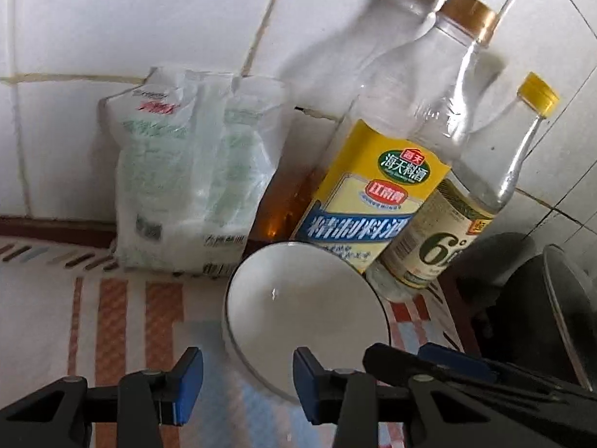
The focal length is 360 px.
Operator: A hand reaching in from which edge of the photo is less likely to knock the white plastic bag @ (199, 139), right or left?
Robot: right
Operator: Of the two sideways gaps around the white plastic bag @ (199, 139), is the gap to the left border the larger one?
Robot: no
